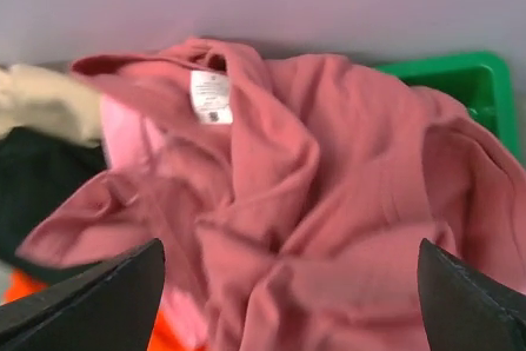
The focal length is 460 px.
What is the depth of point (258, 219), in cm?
22.3
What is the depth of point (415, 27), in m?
0.279
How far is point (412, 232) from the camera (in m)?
0.191
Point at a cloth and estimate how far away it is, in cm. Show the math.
Position in the image: (40, 98)
Edge pixels: (37, 129), (41, 67)
Size in pixels = √((41 − 37)² + (129 − 67)²) = 62 px
Actual size ≈ 3.9 cm
Depth = focal length × actual size ÷ size in pixels = 460 × 3.9 ÷ 62 = 28.9 cm
